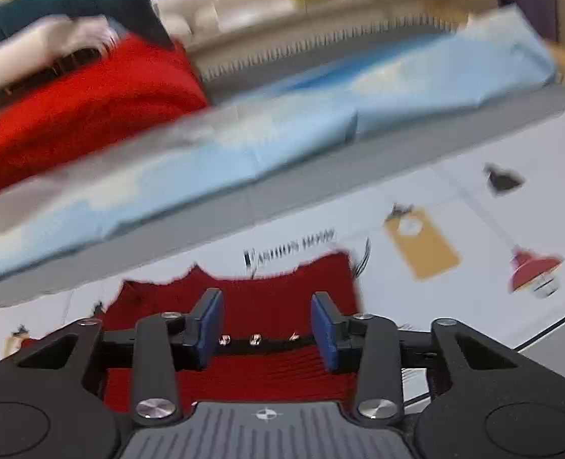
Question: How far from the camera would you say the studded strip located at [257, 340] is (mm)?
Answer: ~369 mm

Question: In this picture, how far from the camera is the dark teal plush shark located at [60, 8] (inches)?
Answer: ~27 in

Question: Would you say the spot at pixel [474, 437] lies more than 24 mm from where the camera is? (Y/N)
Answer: Y

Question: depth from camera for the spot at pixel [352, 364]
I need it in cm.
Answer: ~9 cm

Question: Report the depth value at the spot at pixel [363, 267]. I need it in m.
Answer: ~0.45 m

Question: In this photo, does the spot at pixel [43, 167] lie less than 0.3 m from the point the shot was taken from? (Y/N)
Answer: N

